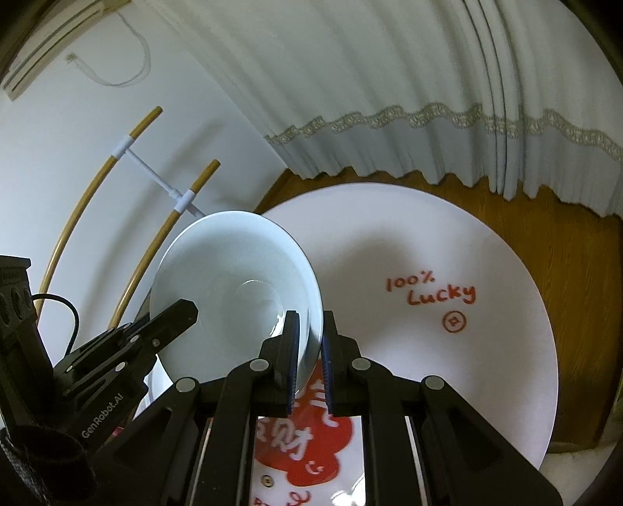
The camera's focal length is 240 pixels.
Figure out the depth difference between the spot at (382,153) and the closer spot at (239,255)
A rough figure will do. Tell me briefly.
Approximately 99 cm.
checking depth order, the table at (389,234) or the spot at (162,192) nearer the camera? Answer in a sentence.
Pretty sure it's the table at (389,234).
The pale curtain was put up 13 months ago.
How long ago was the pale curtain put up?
13 months ago
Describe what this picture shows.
A black gripper holds a white cup or bowl over a round white surface with red lettering, with a pale curtain, a wooden floor and a white wall behind.
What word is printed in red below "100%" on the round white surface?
Lucky
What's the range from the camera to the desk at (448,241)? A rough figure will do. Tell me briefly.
Approximately 22 cm.
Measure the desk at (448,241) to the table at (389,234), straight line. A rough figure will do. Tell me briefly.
Roughly 7 cm.
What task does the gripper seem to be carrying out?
Picking up or moving a white cup
